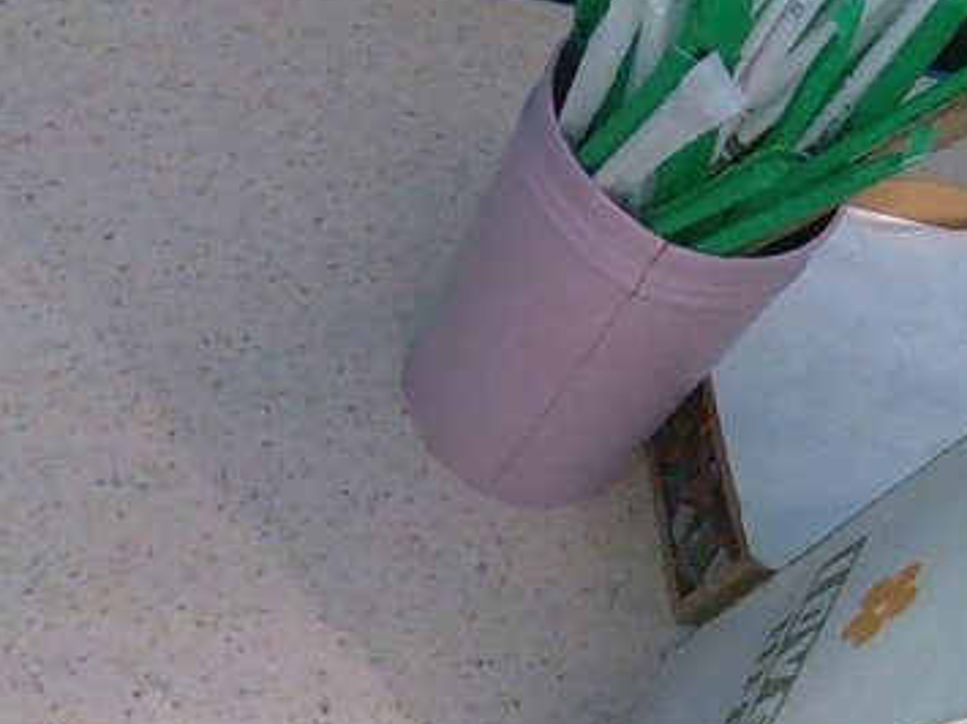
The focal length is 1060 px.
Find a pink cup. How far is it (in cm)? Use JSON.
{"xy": [565, 325], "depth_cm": 33.9}
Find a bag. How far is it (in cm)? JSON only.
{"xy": [965, 640], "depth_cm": 20.2}
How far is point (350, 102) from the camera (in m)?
0.514
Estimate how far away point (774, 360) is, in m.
0.462
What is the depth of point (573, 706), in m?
0.397
